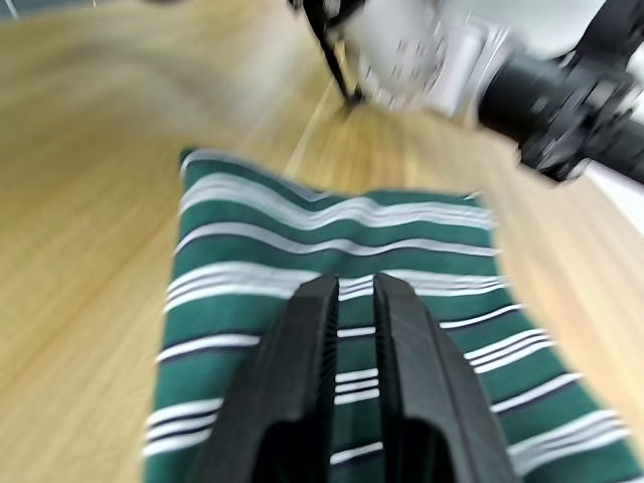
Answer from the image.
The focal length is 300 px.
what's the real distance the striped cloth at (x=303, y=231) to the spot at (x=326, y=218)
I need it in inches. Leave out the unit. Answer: 0.8
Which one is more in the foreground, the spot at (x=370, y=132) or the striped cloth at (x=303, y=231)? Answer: striped cloth at (x=303, y=231)
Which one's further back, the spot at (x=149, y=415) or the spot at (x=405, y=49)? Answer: spot at (x=405, y=49)
